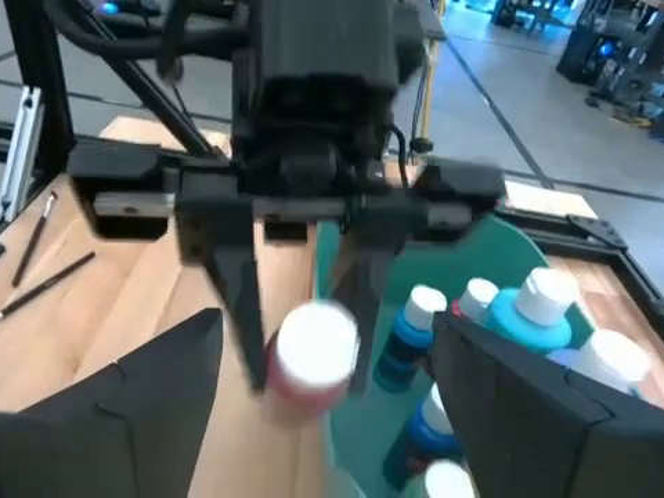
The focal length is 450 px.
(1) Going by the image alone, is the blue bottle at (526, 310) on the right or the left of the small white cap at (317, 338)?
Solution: right
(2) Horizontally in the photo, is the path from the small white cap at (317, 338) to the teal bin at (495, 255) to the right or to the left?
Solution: right
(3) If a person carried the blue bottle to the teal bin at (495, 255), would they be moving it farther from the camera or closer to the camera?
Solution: farther
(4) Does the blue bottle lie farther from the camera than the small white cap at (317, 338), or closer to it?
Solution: farther
